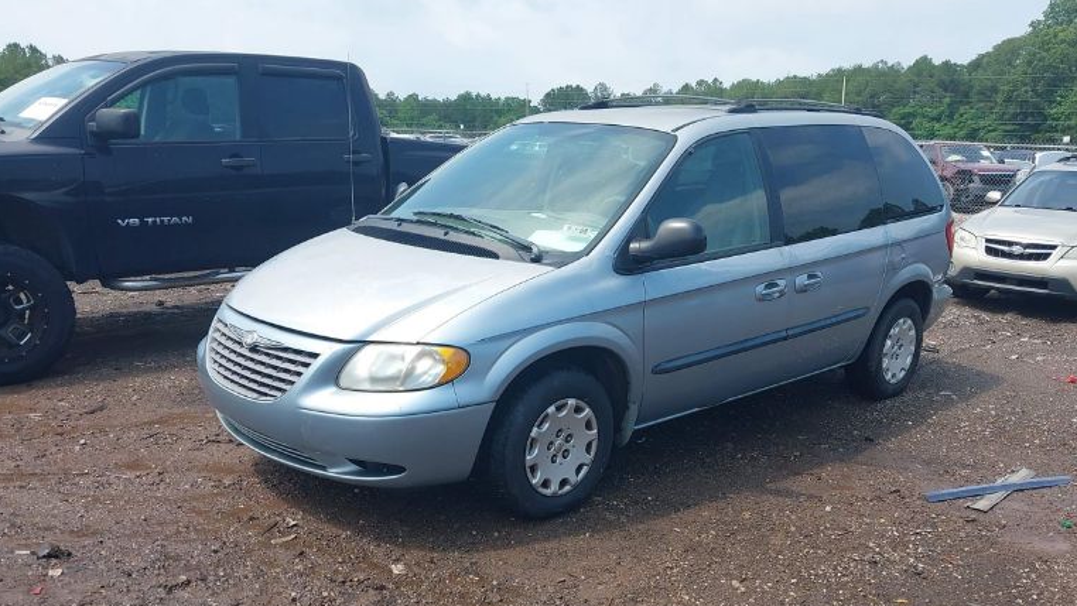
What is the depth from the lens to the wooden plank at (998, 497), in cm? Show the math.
Opposite edges: (974, 510), (1029, 468)
Actual size parallel to the image plane ~ 35.6 cm
Size in pixels = sqrt((1029 - 974)**2 + (510 - 468)**2) = 69 px
Focal length ~ 1030 px
Depth = focal length * actual size / size in pixels = 1030 * 35.6 / 69 = 531.4 cm
